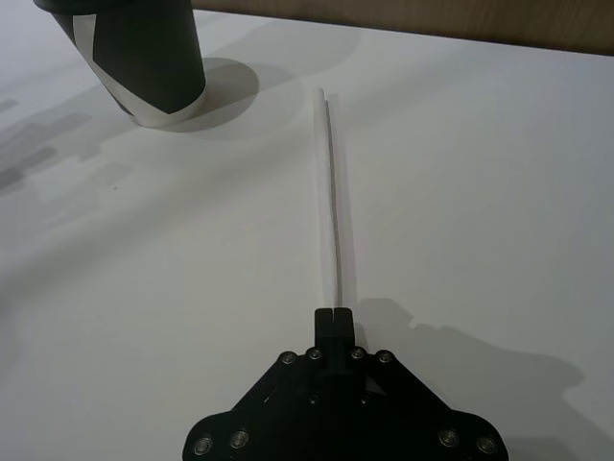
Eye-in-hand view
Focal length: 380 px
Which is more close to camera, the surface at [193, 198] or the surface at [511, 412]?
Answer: It's the surface at [511, 412].
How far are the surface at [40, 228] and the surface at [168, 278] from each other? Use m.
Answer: Roughly 0.096 meters in a straight line.
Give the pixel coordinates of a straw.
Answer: [329, 191]
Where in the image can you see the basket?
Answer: I can't spot any basket.
